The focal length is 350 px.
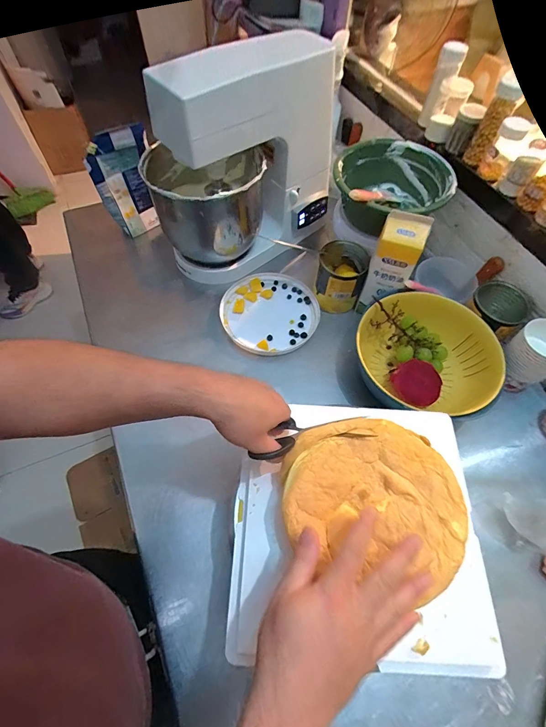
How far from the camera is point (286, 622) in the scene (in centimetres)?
26.2

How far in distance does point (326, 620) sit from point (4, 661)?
0.206m

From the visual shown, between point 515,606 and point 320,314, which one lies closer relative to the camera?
point 515,606

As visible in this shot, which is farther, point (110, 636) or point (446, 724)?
point (446, 724)

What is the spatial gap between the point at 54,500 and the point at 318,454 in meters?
1.255

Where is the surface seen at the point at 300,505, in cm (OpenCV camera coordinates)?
(2.8, 14.4, 35.5)

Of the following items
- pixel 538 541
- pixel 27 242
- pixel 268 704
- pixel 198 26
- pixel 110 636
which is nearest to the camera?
pixel 268 704

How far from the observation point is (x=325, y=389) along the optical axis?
68.2 cm

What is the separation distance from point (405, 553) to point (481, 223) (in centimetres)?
66.0

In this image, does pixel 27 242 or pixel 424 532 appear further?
pixel 27 242

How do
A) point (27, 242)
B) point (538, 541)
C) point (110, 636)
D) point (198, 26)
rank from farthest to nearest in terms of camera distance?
point (27, 242) → point (198, 26) → point (538, 541) → point (110, 636)

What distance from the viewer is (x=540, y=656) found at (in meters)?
0.475

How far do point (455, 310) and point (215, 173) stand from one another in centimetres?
50.8

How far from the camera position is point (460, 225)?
2.406 ft

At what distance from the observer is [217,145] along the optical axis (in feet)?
2.043

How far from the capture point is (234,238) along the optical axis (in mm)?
756

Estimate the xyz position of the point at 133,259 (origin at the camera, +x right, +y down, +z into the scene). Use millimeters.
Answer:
(-356, -264, 892)

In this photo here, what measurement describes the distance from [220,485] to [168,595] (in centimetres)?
16.3

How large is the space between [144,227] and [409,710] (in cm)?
97.6

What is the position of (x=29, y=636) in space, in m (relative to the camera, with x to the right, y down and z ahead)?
(-0.160, 0.179, 0.230)

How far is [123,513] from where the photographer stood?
1275 millimetres

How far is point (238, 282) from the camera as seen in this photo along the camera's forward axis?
0.761 meters

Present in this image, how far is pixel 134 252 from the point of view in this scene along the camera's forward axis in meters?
0.877
